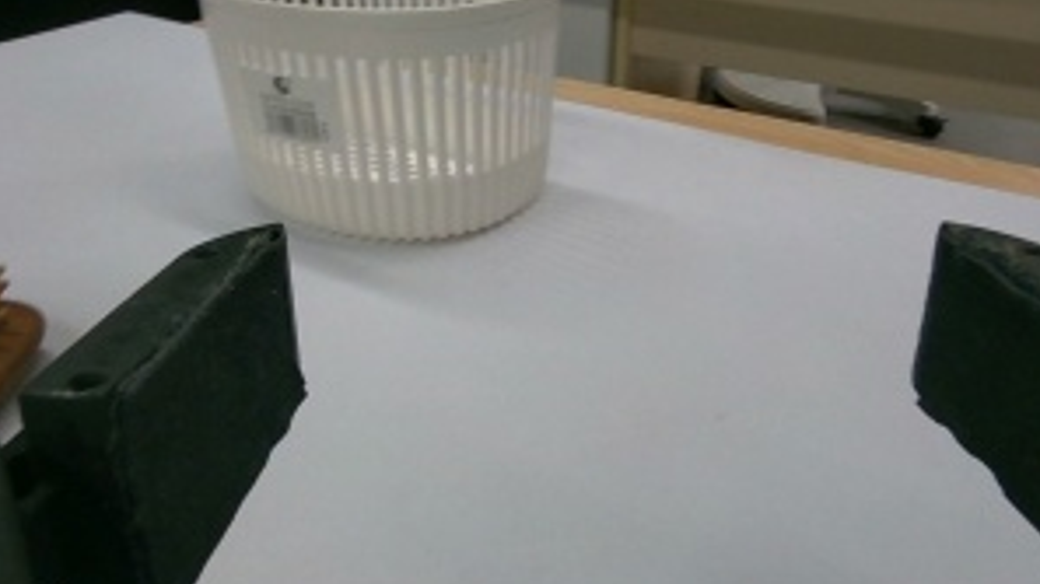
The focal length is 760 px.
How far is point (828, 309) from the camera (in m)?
0.285
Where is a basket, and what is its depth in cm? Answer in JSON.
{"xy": [386, 47], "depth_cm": 27.4}
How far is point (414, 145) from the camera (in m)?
0.297
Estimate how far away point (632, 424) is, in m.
0.231
